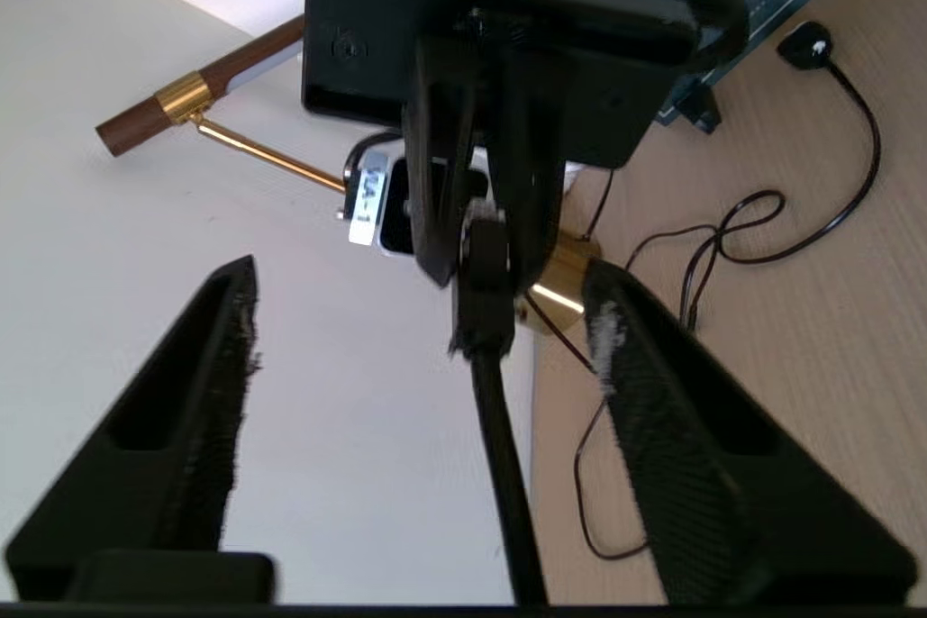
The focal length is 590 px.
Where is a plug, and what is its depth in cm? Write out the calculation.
Pixel: (807, 44)
Edges: (793, 31), (826, 65)
Apparent size = sqrt((826 - 793)^2 + (65 - 31)^2) = 47 px
Real size: about 3.5 cm
Depth = focal length * real size / apparent size = 590 * 3.5 / 47 = 43.9 cm
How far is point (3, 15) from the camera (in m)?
0.625
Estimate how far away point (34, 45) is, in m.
0.623
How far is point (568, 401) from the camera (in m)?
0.562
